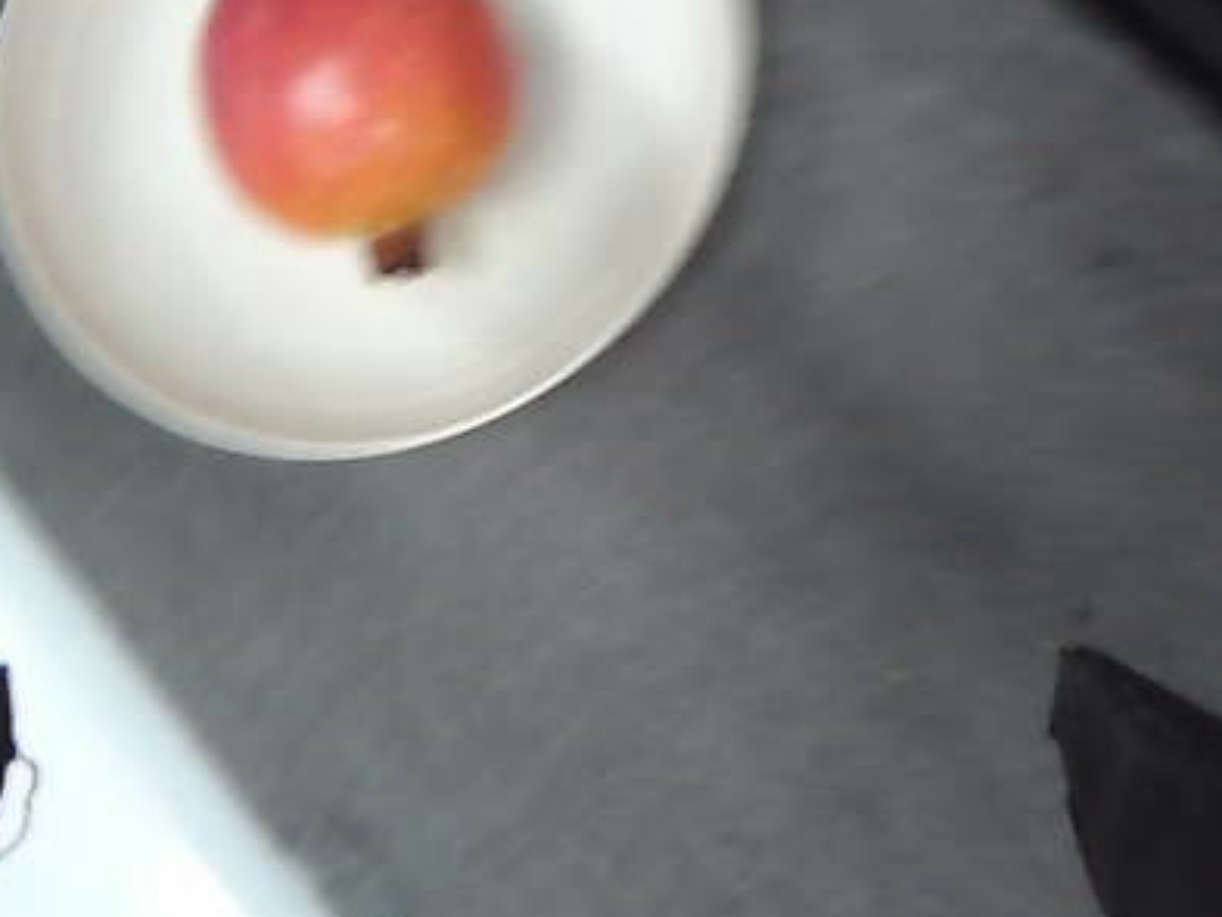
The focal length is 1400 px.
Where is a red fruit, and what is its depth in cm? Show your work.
Pixel: (359, 69)
Endpoints: (212, 11), (499, 154)
Apparent size = sqrt((499 - 212)**2 + (154 - 11)**2) = 321 px
Actual size ~ 7.6 cm
Depth = focal length * actual size / apparent size = 1400 * 7.6 / 321 = 33.1 cm
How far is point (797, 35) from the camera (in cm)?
38.6
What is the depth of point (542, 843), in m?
0.350
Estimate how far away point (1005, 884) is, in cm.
33.4
